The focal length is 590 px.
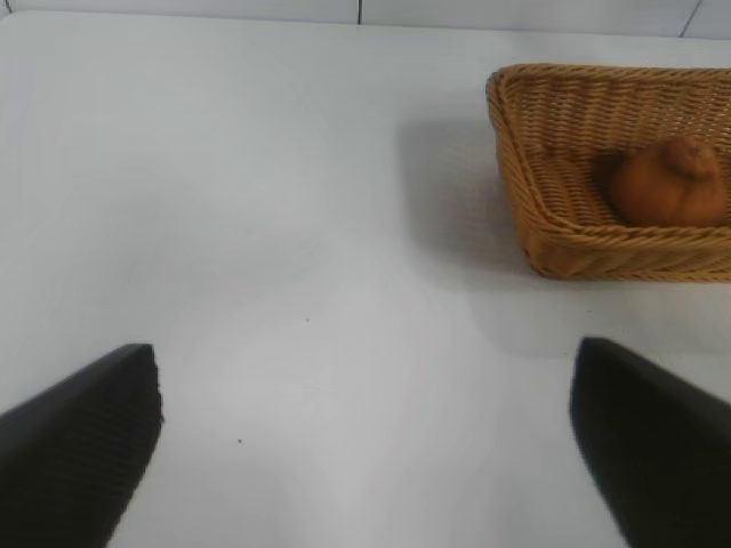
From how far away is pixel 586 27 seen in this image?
692 mm

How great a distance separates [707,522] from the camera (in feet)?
0.265

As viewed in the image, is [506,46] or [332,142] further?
[506,46]

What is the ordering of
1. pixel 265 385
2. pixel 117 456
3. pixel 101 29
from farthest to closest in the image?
pixel 101 29 → pixel 265 385 → pixel 117 456

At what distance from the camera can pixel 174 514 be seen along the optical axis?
0.326 meters

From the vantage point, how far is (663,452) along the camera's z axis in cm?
9.2

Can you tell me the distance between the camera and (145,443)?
117 mm

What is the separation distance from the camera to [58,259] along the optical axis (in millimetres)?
430

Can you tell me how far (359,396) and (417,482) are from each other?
0.063 metres

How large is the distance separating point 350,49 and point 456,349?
0.376 meters

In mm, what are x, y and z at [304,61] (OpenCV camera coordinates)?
(-71, -205, 613)

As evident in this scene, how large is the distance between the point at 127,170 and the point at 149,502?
0.276 meters

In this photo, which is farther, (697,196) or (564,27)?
(564,27)

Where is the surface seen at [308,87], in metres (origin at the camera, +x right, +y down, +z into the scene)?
(-0.063, -0.169, 0.584)

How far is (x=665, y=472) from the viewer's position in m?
0.092

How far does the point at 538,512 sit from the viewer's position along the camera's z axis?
341 mm

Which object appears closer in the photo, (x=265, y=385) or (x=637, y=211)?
(x=265, y=385)

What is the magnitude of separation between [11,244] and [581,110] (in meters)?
0.464

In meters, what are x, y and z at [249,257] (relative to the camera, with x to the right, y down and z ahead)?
(-0.093, -0.001, 0.443)

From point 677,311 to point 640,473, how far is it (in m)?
0.385

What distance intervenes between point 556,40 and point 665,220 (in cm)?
30.7

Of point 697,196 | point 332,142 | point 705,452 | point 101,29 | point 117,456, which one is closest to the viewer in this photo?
point 705,452

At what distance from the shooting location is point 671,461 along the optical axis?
9.0cm
